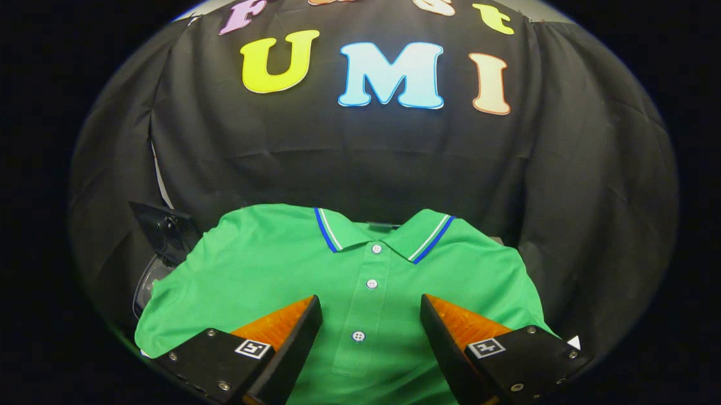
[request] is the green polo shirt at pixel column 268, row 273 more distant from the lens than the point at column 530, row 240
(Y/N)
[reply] N
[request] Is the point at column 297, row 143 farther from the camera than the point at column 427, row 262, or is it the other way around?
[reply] point at column 297, row 143
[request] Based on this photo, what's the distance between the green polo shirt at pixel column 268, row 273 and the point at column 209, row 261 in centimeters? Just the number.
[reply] 8.2
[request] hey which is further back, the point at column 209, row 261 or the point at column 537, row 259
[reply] point at column 537, row 259
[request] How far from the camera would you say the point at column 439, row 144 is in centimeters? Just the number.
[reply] 69.2
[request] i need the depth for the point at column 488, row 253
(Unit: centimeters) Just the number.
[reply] 19.5
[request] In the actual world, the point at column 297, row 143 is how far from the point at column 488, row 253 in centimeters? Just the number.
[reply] 73.0
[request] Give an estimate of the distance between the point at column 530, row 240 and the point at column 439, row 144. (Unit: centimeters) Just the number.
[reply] 55.7
